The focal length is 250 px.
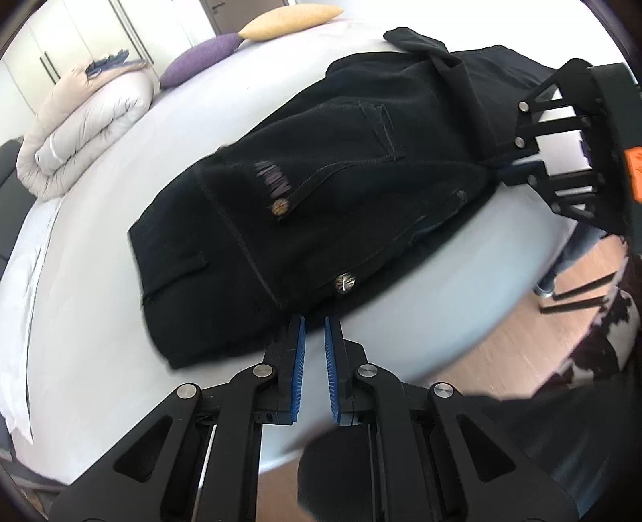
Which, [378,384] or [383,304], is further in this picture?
[383,304]

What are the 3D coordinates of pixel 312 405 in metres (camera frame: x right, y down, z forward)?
(-0.004, 0.079, 0.121)

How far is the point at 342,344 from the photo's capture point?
3.67 inches

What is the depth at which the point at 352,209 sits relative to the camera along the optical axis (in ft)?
0.479

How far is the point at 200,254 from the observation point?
137 mm

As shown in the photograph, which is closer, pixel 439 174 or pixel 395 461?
pixel 395 461

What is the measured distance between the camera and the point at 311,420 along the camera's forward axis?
0.382 ft

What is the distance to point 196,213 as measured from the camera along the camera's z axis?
142 millimetres

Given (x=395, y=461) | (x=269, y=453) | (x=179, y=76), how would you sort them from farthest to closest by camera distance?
1. (x=179, y=76)
2. (x=269, y=453)
3. (x=395, y=461)

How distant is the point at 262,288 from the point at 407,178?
0.363ft

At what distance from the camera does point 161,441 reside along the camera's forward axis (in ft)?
0.152

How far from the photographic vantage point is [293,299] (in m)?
0.130

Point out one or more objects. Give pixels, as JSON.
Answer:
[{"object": "wooden floor", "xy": [501, 345]}, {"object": "black pants", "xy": [321, 192]}, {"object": "bed", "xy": [100, 249]}, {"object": "rolled duvet", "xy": [86, 120]}, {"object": "yellow pillow", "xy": [289, 20]}, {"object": "purple pillow", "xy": [200, 60]}]

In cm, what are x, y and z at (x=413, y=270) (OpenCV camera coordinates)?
(5.7, 0.6, 14.2)

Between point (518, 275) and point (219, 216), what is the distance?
0.197m

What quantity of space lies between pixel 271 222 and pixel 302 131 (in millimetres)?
71

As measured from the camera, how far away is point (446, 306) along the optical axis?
0.129m

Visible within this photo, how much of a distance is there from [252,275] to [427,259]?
0.104 meters
